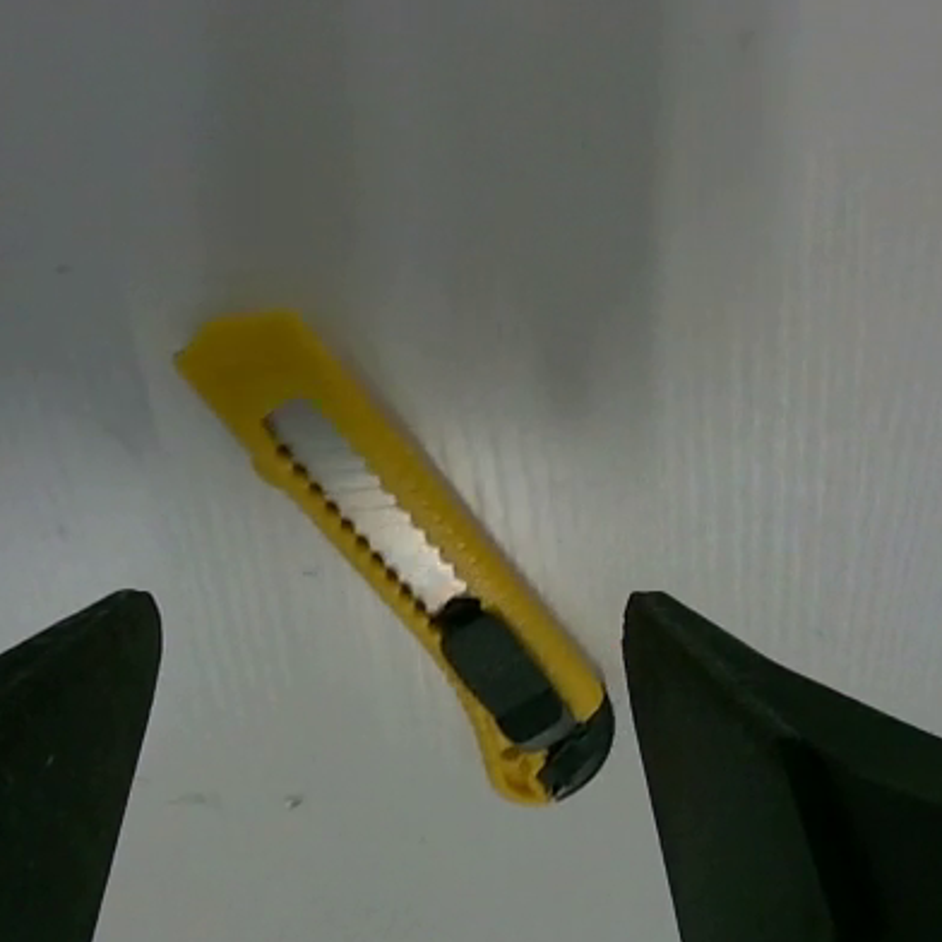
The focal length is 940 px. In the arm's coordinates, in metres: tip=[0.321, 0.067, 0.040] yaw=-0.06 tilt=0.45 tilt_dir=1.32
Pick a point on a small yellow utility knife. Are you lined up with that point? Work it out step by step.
Small yellow utility knife: at (313, 433)
Spot straight below the gripper: (377, 520)
Gap right in the image ≈ -0.011 m
Gap up in the image ≈ 0.019 m
Image right, in the arm's axes = (cos(yaw), sin(yaw)) = (cos(-0.06), sin(-0.06)) = (0.998, -0.060)
Image up, in the arm's axes = (-sin(yaw), cos(yaw)) = (0.060, 0.998)
Move = gap right × image right + gap up × image up = -0.011 × (0.998, -0.060) + 0.019 × (0.060, 0.998) = (-0.010, 0.020) m
Goal = tip + move = (0.321, 0.067) + (-0.010, 0.020) = (0.311, 0.087) m
Distance to move = √((-0.010)² + 0.020²) = 0.022 m
Lined up (within 0.02 m)? 0.022 ≥ 0.02, so no
